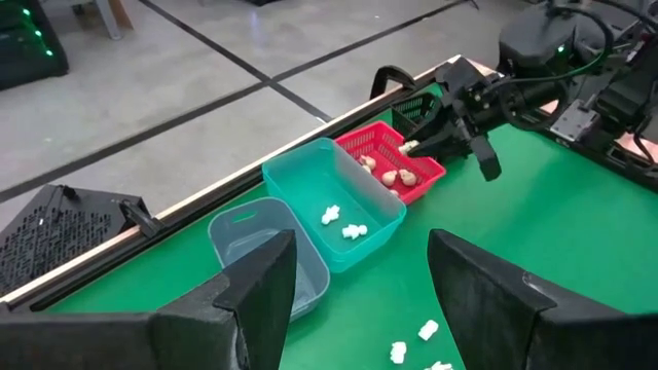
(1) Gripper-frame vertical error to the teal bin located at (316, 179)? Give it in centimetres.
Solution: down 11.9 cm
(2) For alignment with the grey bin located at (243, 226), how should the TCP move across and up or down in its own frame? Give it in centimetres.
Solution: left 13.0 cm, down 14.4 cm
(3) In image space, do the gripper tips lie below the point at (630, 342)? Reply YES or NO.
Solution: NO
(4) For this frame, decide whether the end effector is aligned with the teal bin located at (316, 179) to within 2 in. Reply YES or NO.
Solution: NO
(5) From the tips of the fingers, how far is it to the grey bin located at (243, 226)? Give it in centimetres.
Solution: around 36.0 cm
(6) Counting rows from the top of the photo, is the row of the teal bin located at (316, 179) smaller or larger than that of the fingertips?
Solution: smaller
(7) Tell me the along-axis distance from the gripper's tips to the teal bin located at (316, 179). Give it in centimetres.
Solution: around 42.7 cm
